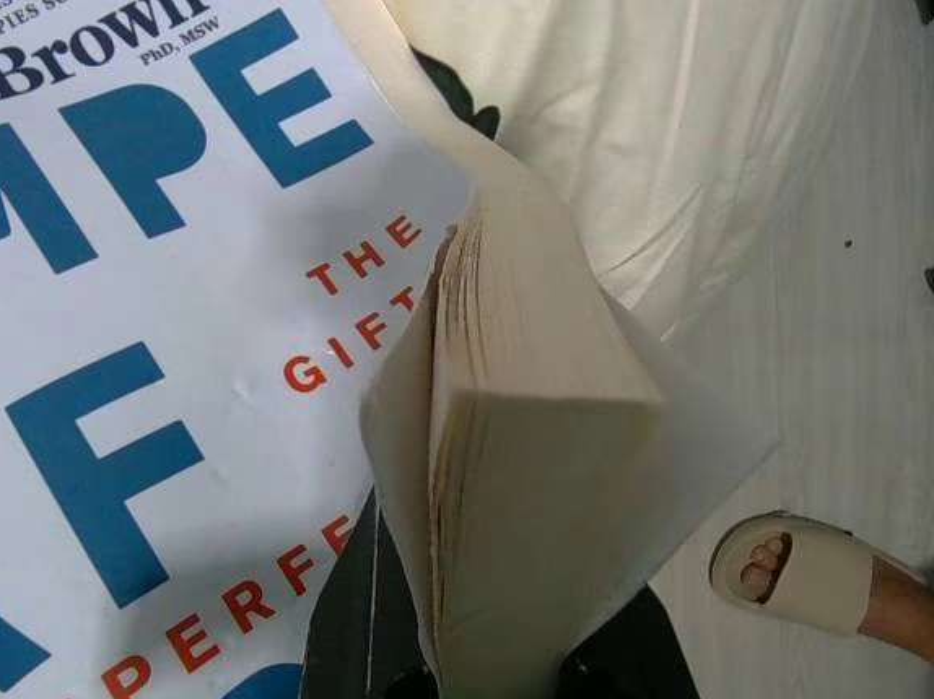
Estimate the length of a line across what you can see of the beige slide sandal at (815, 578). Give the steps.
Real size: about 10.2 cm
Endpoints: (802, 621), (831, 527)
Size in the image = sqrt((831 - 802)^2 + (621 - 527)^2) = 98 px
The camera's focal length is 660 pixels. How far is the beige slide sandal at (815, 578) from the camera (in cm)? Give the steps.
Depth = focal length * real size / size in the image = 660 * 10.2 / 98 = 68.7 cm
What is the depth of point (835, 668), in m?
0.694
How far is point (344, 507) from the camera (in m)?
0.108
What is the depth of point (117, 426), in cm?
11.1
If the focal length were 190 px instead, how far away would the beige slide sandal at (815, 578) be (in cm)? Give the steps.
Depth = focal length * real size / size in the image = 190 * 10.2 / 98 = 19.8 cm
